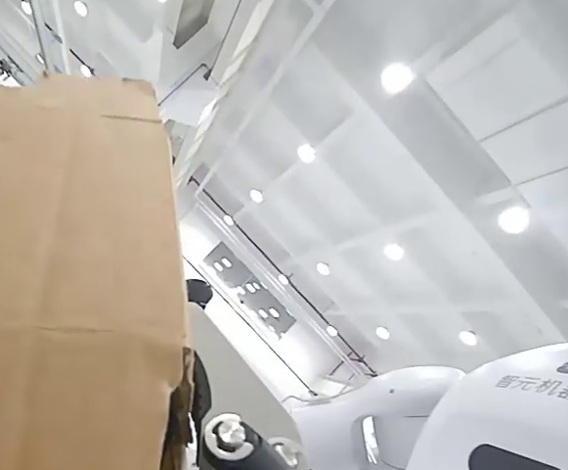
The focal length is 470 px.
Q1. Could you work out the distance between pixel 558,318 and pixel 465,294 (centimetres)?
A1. About 115.7 centimetres.

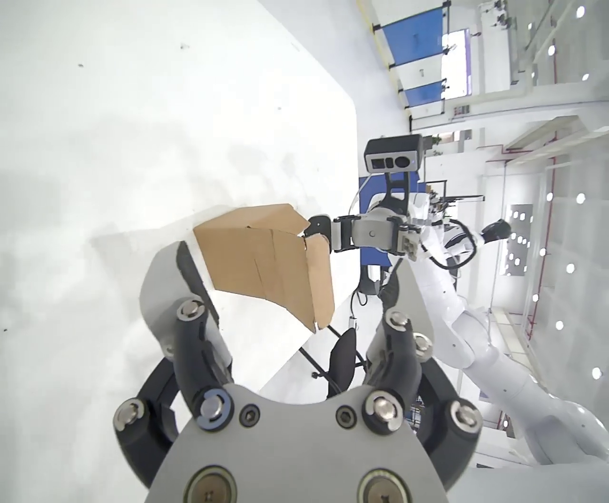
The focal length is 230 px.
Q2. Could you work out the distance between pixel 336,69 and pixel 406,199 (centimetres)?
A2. About 293.8 centimetres.

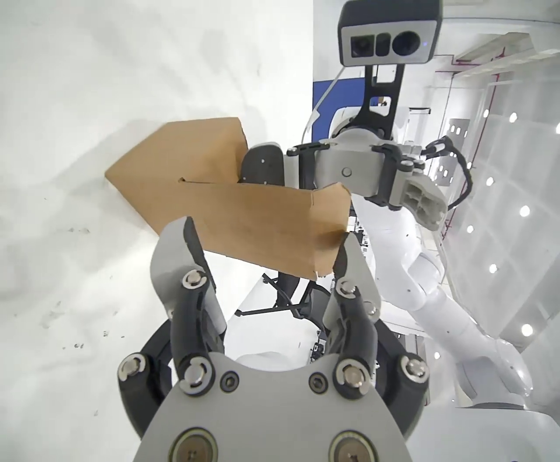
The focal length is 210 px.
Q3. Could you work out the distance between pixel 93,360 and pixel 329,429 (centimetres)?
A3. About 21.1 centimetres.

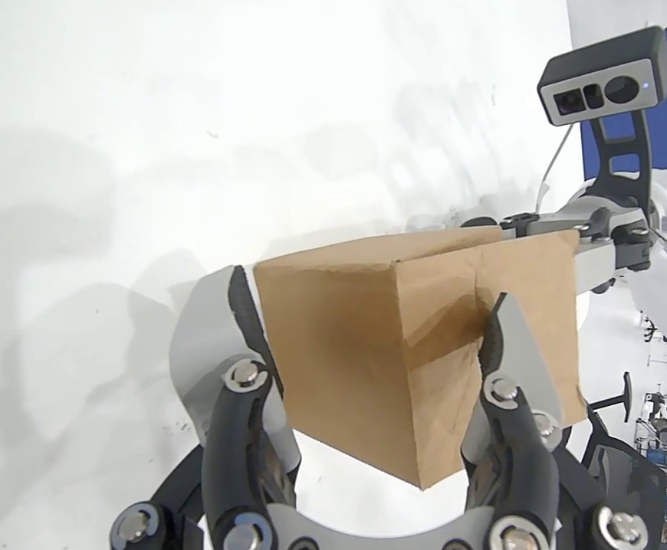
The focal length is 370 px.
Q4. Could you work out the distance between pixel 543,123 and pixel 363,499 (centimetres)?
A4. About 44.7 centimetres.

